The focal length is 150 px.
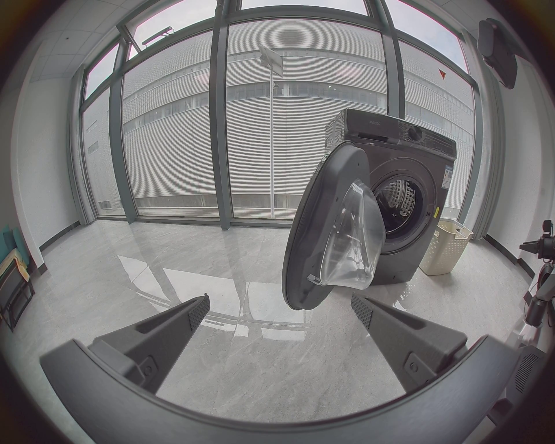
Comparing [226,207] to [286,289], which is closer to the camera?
[286,289]

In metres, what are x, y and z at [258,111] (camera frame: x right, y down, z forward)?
(-0.152, -0.913, 1.079)

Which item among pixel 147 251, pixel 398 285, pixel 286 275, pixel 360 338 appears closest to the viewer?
pixel 286 275

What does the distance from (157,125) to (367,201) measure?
1914mm

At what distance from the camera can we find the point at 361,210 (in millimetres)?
278

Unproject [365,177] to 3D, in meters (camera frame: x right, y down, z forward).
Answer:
(0.248, -0.123, 0.378)

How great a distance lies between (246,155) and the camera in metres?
1.249

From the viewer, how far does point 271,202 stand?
4.648ft

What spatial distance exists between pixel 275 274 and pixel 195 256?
600 millimetres

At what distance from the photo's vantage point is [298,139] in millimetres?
1156

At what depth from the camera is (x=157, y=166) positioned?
1333 millimetres

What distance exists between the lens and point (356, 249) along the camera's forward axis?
0.271 meters

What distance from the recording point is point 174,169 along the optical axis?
134.0cm

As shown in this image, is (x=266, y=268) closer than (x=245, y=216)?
Yes

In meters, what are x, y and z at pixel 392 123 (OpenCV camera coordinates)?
(0.425, -0.359, 0.405)

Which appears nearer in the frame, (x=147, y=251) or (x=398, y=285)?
(x=398, y=285)

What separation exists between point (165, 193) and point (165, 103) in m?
0.968

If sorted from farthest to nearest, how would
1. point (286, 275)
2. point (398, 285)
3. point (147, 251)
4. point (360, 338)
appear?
point (147, 251) > point (398, 285) > point (360, 338) > point (286, 275)

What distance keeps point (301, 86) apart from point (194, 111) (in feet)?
3.158

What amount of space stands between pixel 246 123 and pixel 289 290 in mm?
1321

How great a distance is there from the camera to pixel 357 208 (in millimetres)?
280

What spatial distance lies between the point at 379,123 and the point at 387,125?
3.3cm

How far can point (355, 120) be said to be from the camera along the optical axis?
1.400ft
